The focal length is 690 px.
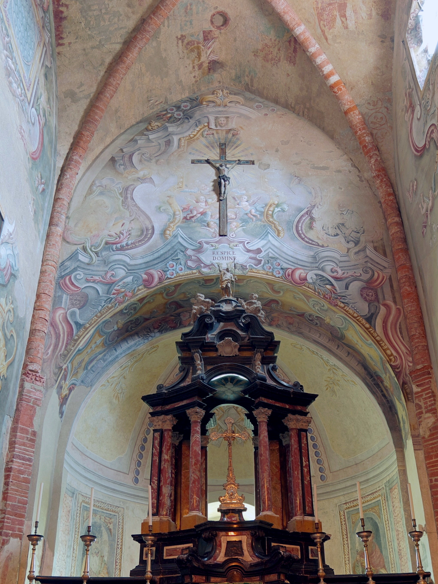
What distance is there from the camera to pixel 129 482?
1238 centimetres

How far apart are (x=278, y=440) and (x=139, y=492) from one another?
4.16 metres

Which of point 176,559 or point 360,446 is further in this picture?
point 360,446

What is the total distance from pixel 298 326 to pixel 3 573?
19.7 feet

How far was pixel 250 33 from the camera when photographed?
458 inches

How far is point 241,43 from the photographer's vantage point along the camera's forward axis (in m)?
11.8

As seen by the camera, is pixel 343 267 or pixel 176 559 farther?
pixel 343 267

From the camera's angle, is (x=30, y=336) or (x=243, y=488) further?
(x=243, y=488)

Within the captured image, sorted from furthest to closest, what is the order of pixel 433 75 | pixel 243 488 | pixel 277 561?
pixel 243 488 → pixel 433 75 → pixel 277 561

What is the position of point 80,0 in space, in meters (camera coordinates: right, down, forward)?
(-2.16, -4.52, 11.02)

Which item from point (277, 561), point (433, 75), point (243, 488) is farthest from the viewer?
point (243, 488)

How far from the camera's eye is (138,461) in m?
12.7

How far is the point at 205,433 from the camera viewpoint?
9.21 metres

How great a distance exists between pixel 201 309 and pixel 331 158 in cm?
346

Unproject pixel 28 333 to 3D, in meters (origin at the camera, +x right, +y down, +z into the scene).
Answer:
(-2.57, 0.56, 9.32)

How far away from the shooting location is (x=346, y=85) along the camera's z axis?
443 inches

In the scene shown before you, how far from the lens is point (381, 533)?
1089 centimetres

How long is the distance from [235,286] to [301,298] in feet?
3.60

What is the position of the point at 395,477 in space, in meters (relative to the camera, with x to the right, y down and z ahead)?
(2.79, 2.92, 10.67)

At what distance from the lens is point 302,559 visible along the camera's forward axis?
788 cm

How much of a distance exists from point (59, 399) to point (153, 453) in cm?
187

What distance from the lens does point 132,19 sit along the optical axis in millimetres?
11280

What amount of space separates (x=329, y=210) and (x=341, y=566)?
5915 mm
